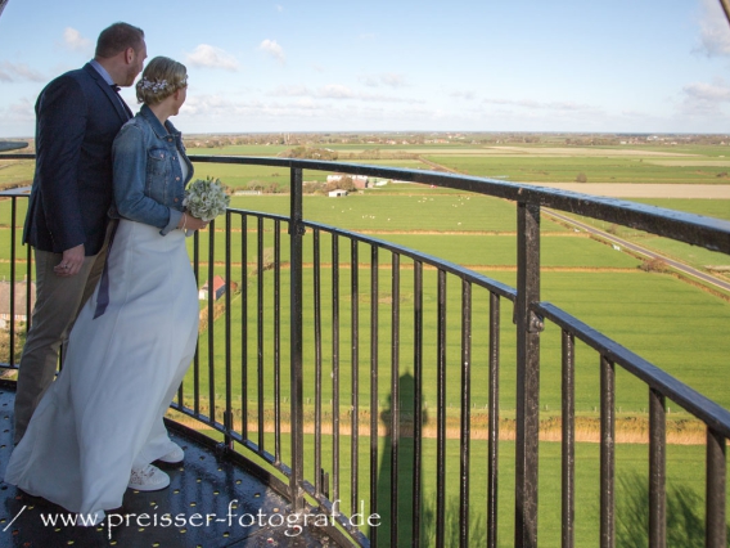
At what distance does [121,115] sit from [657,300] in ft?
168

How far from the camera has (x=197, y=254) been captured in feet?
10.4

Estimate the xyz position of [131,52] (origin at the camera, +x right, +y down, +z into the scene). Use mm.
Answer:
(-813, -773, 2606)

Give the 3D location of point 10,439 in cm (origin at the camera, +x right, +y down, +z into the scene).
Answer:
(-138, 65, 292)

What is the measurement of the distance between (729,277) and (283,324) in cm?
3251

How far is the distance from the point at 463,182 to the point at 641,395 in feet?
95.6

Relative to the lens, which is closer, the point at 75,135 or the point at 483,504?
the point at 75,135

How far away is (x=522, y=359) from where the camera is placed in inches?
51.2

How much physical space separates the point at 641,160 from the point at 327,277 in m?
47.0

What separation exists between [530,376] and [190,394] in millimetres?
28245

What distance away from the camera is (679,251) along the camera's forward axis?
170 feet

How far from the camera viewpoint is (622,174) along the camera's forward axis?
208 feet

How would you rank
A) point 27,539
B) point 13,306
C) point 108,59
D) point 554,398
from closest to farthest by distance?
point 27,539
point 108,59
point 13,306
point 554,398

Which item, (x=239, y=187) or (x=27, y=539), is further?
(x=239, y=187)

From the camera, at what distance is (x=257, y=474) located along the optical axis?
2652 millimetres

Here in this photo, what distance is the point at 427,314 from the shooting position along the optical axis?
46121 millimetres

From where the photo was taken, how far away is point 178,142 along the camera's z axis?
2.46m

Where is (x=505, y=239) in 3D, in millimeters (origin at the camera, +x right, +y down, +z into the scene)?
(10963, -2655, 58420)

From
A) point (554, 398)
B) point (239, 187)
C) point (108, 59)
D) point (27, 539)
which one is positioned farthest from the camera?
point (239, 187)

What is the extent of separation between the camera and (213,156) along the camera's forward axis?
2.90 metres

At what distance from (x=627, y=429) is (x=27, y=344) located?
2604cm

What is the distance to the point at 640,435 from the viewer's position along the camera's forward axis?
85.0 feet

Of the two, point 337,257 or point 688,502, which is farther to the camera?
point 688,502
